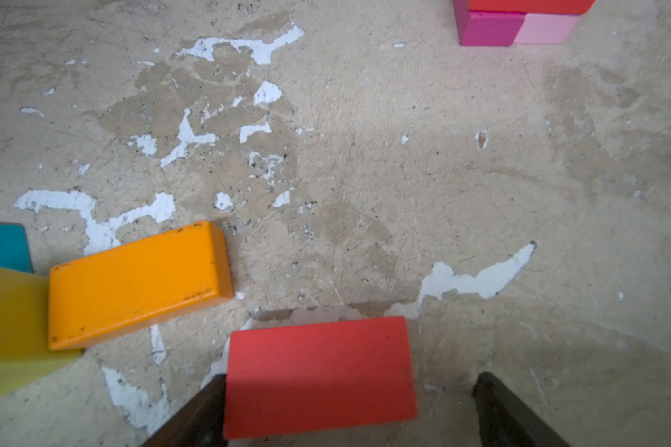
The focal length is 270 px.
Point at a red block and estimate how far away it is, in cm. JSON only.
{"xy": [314, 377], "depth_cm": 8.5}
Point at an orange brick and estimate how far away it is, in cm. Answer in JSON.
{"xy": [133, 286], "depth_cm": 9.4}
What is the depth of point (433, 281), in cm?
11.2
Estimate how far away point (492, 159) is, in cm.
13.0
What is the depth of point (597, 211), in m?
0.12
